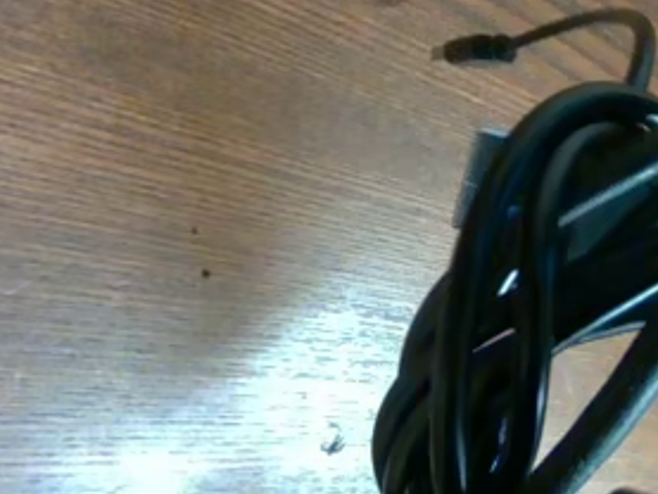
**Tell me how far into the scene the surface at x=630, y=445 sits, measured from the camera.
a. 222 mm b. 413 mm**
b.

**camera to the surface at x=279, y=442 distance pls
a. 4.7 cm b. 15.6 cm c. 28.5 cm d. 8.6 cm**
c.

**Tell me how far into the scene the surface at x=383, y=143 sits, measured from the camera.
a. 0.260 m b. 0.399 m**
a.

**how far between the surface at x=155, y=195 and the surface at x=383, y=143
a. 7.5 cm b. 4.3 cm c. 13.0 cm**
a.

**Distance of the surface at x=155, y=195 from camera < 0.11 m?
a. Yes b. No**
b.

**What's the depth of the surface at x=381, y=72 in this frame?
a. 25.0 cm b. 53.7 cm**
a.

